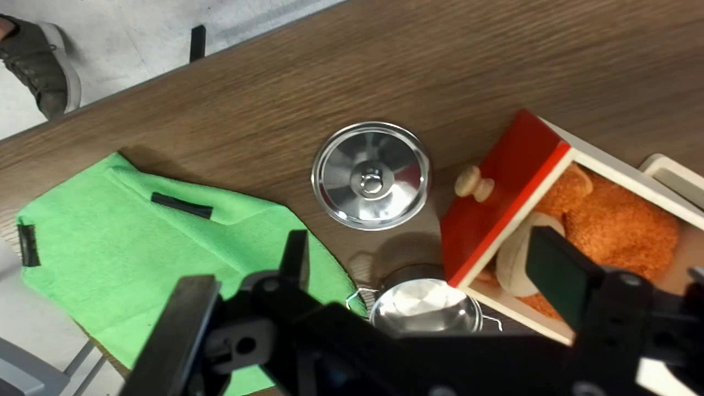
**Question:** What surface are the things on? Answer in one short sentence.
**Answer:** They are on a brown wooden table.

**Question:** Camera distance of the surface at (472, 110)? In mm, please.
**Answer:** Close to 304 mm.

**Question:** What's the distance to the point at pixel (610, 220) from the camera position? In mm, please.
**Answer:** About 261 mm.

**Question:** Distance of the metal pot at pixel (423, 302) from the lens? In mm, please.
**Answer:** Close to 385 mm.

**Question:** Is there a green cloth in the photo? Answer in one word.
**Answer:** Yes

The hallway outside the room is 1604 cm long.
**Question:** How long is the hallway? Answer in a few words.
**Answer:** 1604 cm

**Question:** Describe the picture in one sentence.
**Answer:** A robot gripper hovers over a wooden table holding a green cloth, a shiny metal lid, a small metal pot and a red-fronted drawer with fuzzy orange material inside.

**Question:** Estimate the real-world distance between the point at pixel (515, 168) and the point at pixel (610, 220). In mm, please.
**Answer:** Around 73 mm.

